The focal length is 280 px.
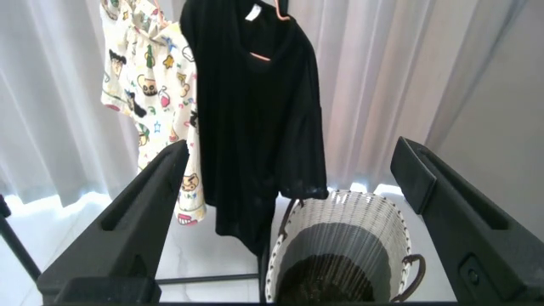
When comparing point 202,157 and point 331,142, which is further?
point 331,142

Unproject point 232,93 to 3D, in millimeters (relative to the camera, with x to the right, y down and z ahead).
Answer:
(-77, -122, 569)

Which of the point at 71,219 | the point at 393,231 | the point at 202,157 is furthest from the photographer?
the point at 71,219

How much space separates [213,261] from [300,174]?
80.7 cm

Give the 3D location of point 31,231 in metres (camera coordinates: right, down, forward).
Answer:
(-1.030, 0.342, 1.164)

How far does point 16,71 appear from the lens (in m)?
1.069

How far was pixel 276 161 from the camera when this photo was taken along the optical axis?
0.545 metres

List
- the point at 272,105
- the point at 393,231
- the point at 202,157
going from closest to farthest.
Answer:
the point at 272,105, the point at 202,157, the point at 393,231

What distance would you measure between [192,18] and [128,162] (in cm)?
104.6

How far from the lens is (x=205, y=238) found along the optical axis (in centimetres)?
121.7

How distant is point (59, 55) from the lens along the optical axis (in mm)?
1052

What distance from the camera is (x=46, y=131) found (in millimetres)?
1221

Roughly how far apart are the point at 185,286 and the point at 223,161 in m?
0.631

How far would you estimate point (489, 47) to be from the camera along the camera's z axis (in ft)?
3.783

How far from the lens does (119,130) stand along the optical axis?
1264 millimetres

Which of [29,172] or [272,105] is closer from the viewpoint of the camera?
[272,105]

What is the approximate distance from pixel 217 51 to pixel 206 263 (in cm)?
87.6

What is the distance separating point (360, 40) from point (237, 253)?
1.051 metres

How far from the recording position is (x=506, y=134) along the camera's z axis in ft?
3.515

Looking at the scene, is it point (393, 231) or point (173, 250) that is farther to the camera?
point (173, 250)

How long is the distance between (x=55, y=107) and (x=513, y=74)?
188.6 centimetres

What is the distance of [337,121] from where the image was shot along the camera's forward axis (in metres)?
1.403

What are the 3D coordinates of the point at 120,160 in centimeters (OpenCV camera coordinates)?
(-73.9, 3.7, 134.9)
